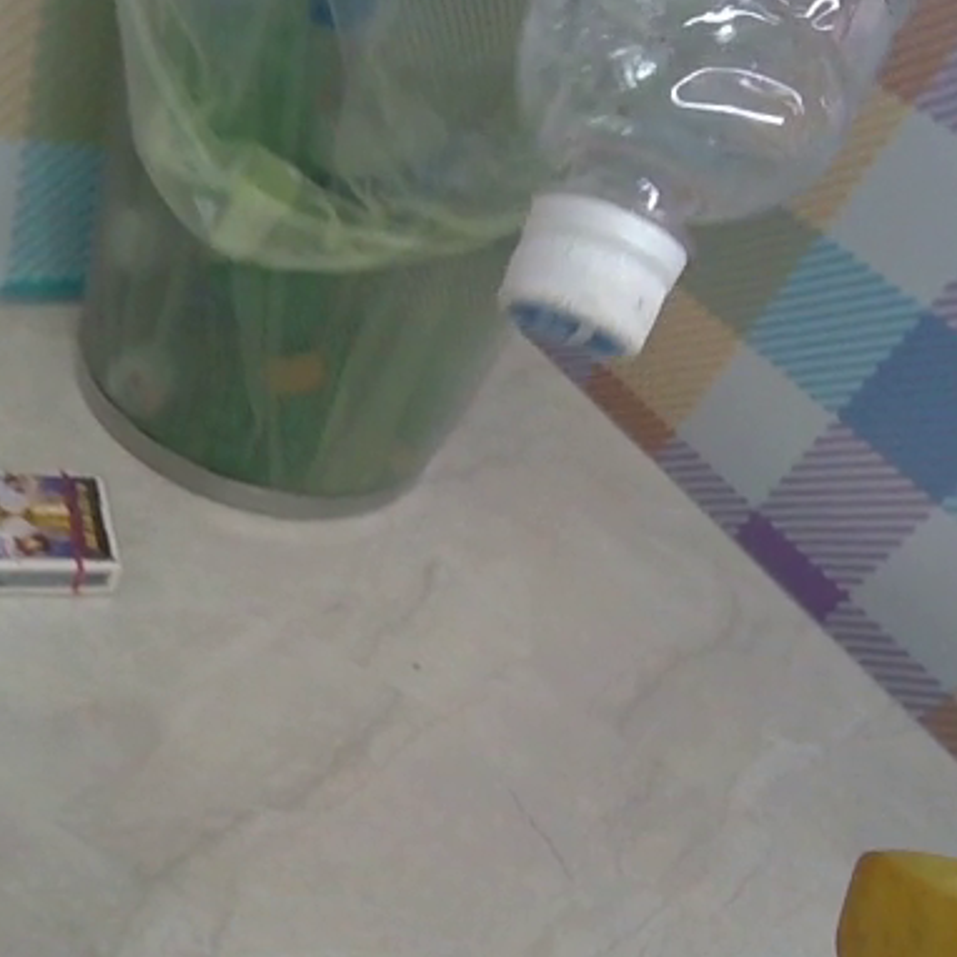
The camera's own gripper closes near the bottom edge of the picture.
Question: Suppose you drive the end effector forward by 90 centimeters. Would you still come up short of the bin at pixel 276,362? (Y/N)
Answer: N.

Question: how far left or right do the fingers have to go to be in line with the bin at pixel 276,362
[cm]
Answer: Left: 2.7 centimeters.

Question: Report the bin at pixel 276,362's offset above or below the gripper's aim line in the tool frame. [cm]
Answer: Down: 4.9 centimeters.

